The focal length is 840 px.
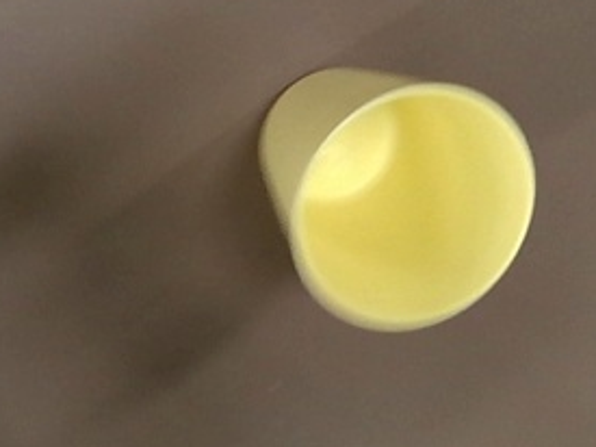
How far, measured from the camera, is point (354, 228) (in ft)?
1.126

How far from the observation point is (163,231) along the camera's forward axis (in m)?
0.331

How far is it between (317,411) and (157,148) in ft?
0.473

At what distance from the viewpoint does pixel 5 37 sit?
284mm

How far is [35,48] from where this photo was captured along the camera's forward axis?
28.9cm

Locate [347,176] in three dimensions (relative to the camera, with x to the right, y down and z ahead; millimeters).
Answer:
(19, -19, 343)

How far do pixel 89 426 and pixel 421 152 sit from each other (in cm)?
17.8

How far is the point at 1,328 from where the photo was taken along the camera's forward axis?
1.073 feet

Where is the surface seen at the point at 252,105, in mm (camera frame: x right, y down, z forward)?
(-18, -45, 321)

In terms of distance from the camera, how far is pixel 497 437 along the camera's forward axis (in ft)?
1.376

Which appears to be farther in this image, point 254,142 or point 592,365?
point 592,365

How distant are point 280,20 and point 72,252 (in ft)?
0.394

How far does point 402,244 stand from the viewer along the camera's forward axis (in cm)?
32.4

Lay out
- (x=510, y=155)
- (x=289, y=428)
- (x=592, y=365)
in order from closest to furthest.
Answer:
1. (x=510, y=155)
2. (x=289, y=428)
3. (x=592, y=365)

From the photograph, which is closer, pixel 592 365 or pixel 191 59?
pixel 191 59

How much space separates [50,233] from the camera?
12.50 inches

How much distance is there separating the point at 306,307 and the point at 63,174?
118 millimetres

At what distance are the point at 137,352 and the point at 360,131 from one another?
12.9cm

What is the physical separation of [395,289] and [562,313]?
13.3cm

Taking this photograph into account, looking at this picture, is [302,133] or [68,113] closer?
[302,133]

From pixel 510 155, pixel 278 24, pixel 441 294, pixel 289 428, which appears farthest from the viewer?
pixel 289 428

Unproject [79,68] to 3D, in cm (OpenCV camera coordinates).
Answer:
(-8.0, -5.6, 29.6)

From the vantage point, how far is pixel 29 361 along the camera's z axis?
1.101 feet
